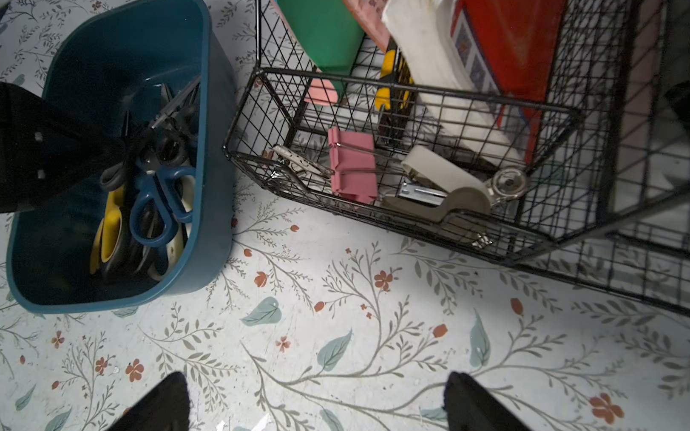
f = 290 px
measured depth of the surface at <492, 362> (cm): 18.7
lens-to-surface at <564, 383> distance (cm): 18.0
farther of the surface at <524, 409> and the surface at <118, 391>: surface at <118, 391>
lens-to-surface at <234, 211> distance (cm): 24.4
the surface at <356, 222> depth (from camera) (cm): 22.4
